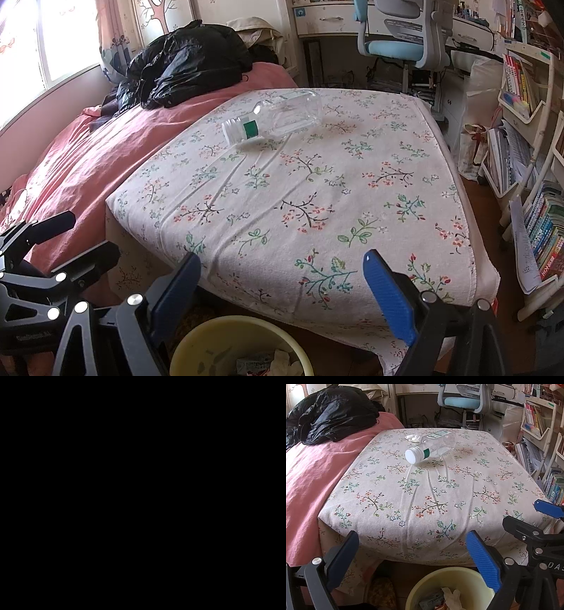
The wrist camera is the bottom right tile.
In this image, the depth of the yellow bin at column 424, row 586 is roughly 30.8 cm.
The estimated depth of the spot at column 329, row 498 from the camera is 24.2 cm.
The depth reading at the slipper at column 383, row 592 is 40.2 cm.
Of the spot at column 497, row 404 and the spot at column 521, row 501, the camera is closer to the spot at column 521, row 501.
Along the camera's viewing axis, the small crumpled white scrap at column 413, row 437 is 44.8 cm out.
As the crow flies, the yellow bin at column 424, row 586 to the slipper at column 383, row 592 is 21.0 cm.
